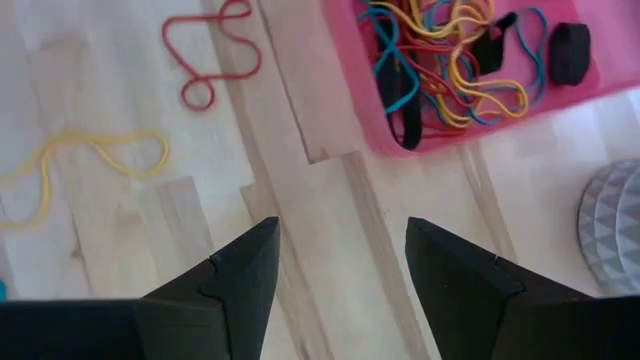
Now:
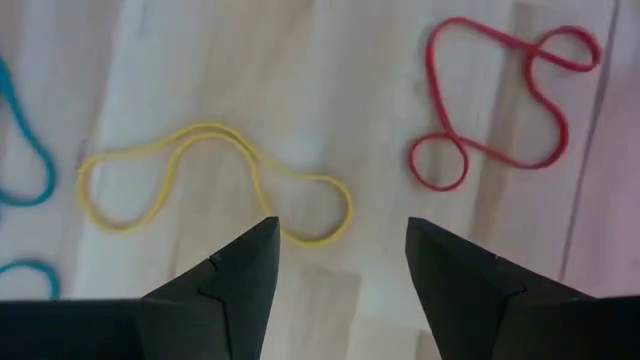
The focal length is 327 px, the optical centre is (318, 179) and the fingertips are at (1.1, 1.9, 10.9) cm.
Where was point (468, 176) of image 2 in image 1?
[220, 95]
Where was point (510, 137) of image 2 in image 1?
[232, 64]
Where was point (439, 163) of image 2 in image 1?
[200, 95]
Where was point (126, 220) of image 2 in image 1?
[26, 217]
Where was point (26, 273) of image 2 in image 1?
out of view
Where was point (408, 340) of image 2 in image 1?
[237, 197]
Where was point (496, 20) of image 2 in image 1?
[193, 10]
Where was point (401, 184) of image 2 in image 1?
[185, 115]
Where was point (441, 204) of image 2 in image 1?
[213, 116]
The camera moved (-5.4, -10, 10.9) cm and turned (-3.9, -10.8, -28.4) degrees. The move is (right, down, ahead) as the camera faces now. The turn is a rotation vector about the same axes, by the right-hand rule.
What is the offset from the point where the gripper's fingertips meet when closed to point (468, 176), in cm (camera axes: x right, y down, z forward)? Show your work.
Match in image 1: (220, 95)
Lens distortion: small
Corrected for the turn = (220, 95) rotated by (3.9, 10.8, 28.4) degrees = (337, 52)
Disparity in x = 337 − 468 = -131 px
Pixels from centre = 337 − 318 = 19 px
Depth = (focal length × move right − pixels from centre × move ahead) ÷ disparity = (327 × (-5.4) − 19 × 10.9) ÷ (-131) = (-1765.8 − 207.1) ÷ (-131) = -1972.9 ÷ (-131) = 15.1 cm
Right of the camera = (x − centre x) × depth ÷ focal length = (468 − 318) × 15.1 ÷ 327 = 6.9 cm
Down from the camera = (y − centre y) × depth ÷ focal length = (176 − 179) × 15.1 ÷ 327 = -0.1 cm
Offset = (right, down, depth) − fingertips = (6.9, -0.1, 15.1) − (1.1, 1.9, 10.9) = (5.8, -2.0, 4.2) cm
Between the fingers? no
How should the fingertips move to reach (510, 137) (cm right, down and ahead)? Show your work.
Match in image 1: (232, 64)
Lens distortion: small
Corrected for the turn = (232, 64) rotated by (3.9, 10.8, 28.4) degrees = (362, 28)
Disparity in x = 362 − 510 = -148 px
Pixels from centre = 362 − 318 = 44 px
Depth = (focal length × move right − pixels from centre × move ahead) ÷ disparity = (327 × (-5.4) − 44 × 10.9) ÷ (-148) = (-1765.8 − 479.6) ÷ (-148) = -2245.4 ÷ (-148) = 15.2 cm
Right of the camera = (x − centre x) × depth ÷ focal length = (510 − 318) × 15.2 ÷ 327 = 8.9 cm
Down from the camera = (y − centre y) × depth ÷ focal length = (137 − 179) × 15.2 ÷ 327 = -2.0 cm
Offset = (right, down, depth) − fingertips = (8.9, -2.0, 15.2) − (1.1, 1.9, 10.9) = (7.8, -3.9, 4.3) cm
Between the fingers? no
